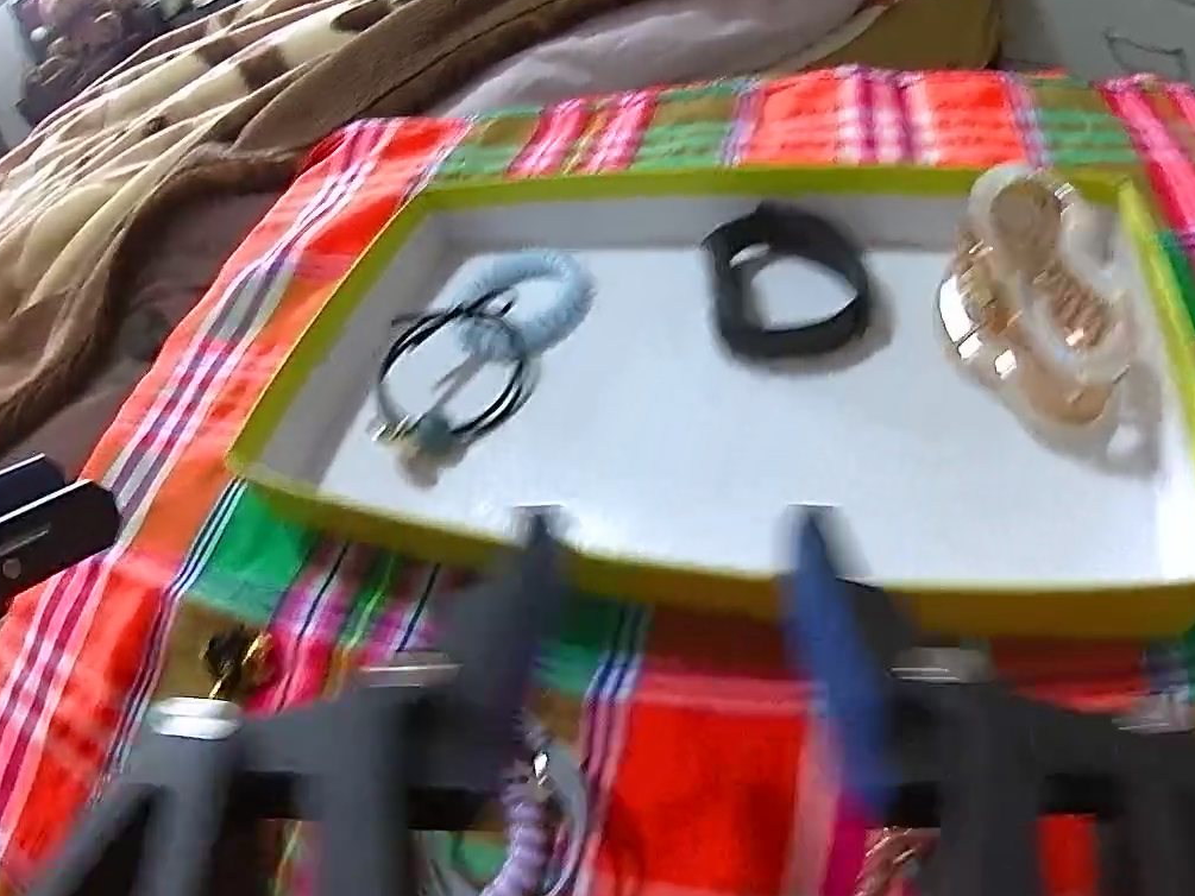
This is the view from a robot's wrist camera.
If the right half of the photo were blacked out, could you still see the black wristband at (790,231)?
A) no B) yes
A
If the image were flipped top to bottom before planning, on which side, right or left, would the black wristband appear?
A) left B) right
B
